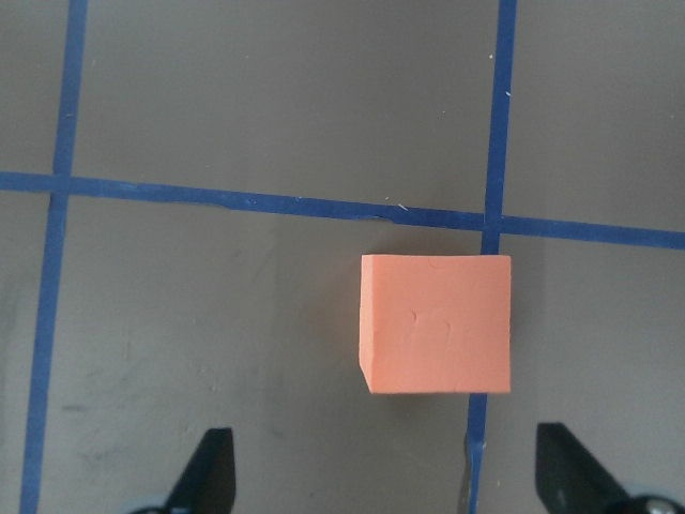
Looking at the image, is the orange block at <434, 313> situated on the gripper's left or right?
Right

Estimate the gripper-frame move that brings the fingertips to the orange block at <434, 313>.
Right: 2.5 cm, up: 3.0 cm, forward: 5.3 cm

